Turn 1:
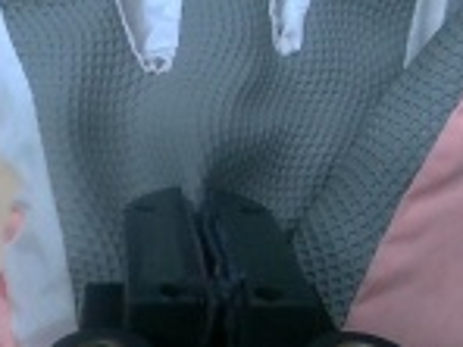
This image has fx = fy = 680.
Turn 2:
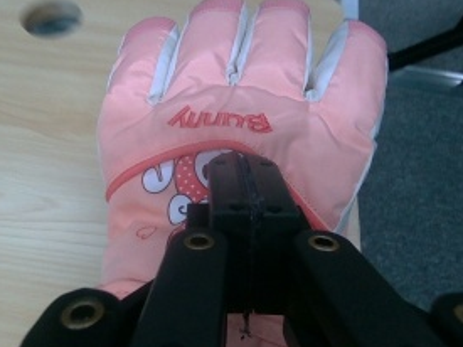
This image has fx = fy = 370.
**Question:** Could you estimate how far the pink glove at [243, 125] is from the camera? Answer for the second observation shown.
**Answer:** About 13.5 cm.

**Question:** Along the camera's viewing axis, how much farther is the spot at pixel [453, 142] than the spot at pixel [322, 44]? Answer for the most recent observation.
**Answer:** About 74.4 cm.

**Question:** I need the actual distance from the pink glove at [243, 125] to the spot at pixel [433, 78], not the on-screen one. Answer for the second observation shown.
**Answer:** About 123.7 cm.

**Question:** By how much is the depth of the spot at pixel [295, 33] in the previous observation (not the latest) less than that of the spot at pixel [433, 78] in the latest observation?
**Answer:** 104.5 cm.

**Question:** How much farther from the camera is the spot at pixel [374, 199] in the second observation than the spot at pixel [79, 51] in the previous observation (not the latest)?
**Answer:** 83.0 cm.

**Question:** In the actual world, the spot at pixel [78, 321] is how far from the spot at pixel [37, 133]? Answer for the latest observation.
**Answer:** About 22.1 cm.

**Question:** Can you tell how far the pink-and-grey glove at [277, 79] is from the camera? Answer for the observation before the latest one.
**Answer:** About 12.6 cm.

